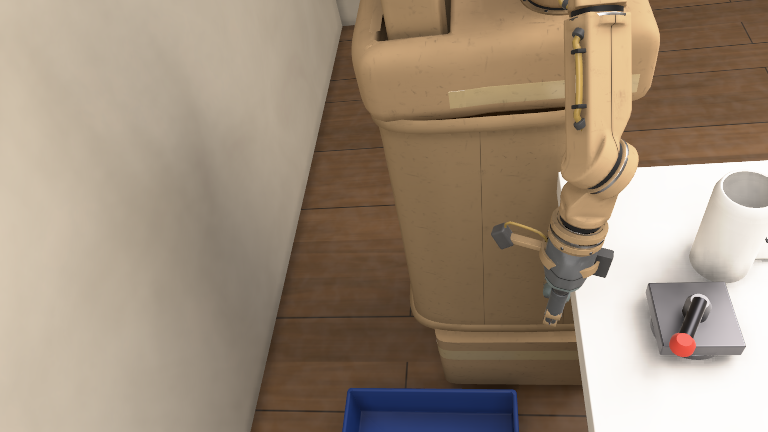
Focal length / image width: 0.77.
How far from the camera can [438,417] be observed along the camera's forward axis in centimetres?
147.6

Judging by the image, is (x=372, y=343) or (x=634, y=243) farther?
(x=372, y=343)

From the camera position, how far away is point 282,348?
5.542ft

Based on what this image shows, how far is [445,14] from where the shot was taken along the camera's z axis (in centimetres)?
94.7

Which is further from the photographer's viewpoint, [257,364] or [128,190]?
[257,364]

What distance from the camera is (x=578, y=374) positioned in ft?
4.644

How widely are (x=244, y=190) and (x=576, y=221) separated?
112.1 centimetres

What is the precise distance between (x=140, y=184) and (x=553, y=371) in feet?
3.299

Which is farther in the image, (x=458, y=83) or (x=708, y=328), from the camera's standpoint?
(x=458, y=83)

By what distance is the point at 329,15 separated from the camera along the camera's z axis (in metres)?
2.506

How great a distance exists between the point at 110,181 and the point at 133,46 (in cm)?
27.0

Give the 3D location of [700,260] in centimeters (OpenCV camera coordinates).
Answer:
(41.0, 5.8, 77.2)

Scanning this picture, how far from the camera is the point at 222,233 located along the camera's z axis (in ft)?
4.718

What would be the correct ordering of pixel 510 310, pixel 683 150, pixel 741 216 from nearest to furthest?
pixel 741 216
pixel 510 310
pixel 683 150

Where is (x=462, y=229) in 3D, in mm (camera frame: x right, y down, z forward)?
(147, 25, 1115)

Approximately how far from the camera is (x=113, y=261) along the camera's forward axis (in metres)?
1.025

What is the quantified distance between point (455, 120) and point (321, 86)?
1.503m

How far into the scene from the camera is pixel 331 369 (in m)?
1.621

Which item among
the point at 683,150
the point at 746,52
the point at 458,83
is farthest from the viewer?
the point at 746,52

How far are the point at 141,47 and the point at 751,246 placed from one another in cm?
106.0

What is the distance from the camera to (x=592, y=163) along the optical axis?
1.834 feet

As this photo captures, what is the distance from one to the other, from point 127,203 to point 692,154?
1.666 m

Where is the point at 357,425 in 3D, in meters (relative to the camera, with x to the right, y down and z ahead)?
(-0.066, 0.521, 1.480)
